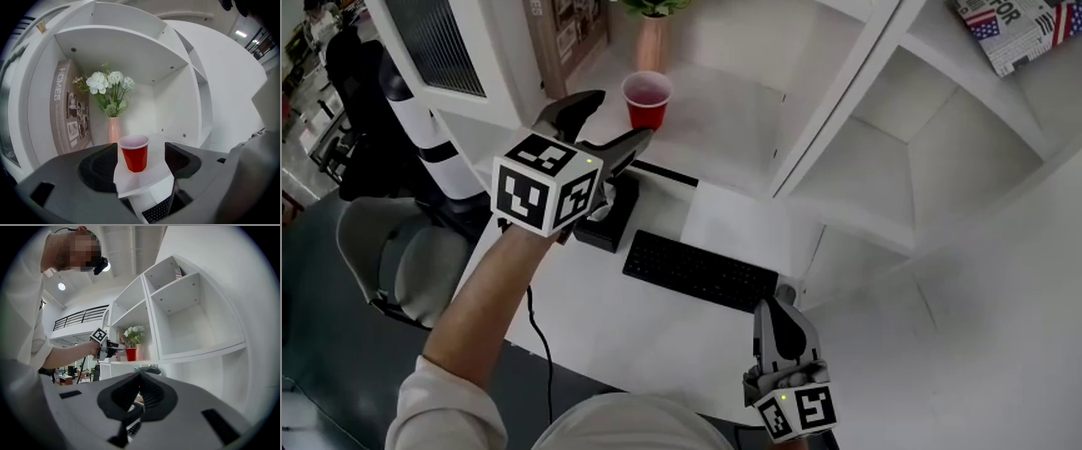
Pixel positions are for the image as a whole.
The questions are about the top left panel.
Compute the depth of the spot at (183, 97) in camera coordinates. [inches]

Depth: 8.9 in.

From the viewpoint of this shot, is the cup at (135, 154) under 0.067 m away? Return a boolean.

False

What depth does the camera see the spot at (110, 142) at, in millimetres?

220 mm or so.

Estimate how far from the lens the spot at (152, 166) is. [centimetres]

That's 13.8 cm.

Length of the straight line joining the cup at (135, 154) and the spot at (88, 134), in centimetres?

The distance is about 21.2 cm.

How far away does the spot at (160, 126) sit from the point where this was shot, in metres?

It's roughly 0.355 m from the lens.

